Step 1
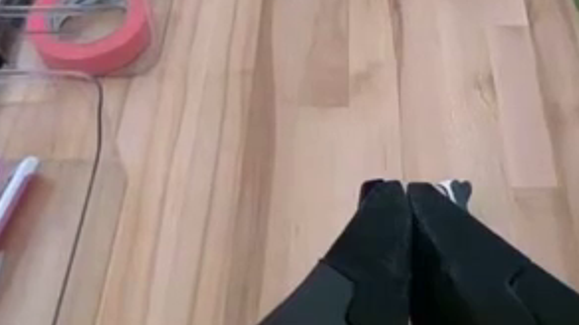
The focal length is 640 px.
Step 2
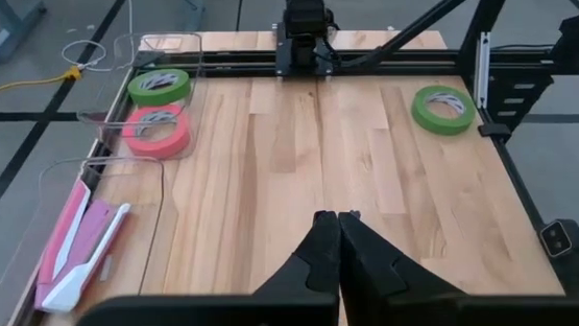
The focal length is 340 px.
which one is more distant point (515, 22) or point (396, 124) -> point (515, 22)
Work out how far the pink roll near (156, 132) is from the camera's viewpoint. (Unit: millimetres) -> 668
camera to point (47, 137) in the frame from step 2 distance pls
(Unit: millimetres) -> 1842
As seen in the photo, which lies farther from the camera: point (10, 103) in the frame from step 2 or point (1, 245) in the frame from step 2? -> point (10, 103) in the frame from step 2
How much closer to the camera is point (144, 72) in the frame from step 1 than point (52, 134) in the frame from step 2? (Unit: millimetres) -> 1222
